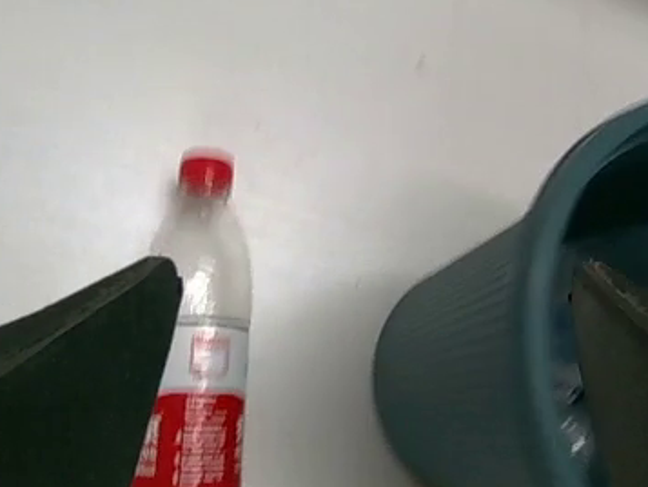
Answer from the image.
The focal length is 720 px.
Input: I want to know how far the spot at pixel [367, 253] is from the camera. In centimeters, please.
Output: 49.5 cm
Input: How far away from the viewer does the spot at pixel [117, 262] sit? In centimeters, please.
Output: 44.9 cm
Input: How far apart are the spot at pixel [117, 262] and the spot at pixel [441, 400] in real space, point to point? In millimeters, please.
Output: 219 mm
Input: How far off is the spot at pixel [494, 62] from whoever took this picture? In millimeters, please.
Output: 560 mm
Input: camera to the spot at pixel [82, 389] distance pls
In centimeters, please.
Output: 11.3 cm
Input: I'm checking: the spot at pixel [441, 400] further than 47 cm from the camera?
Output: no
